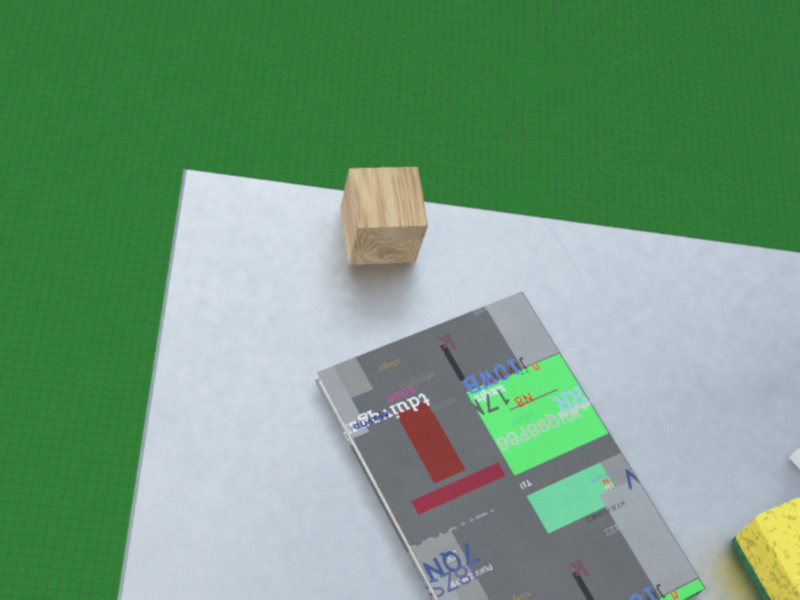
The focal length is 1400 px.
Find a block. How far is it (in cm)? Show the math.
Pixel: (383, 215)
Opposite edges: (382, 168), (385, 262)
Span in the image = sqrt((385 - 382)^2 + (262 - 168)^2) = 94 px
True span ≈ 5.4 cm
Distance from the camera = focal length * true span / span in the image = 1400 * 5.4 / 94 = 80.4 cm
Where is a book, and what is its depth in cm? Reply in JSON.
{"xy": [502, 466], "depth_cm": 74.3}
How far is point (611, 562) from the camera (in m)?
0.727
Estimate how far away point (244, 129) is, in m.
1.980
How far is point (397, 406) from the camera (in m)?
0.750
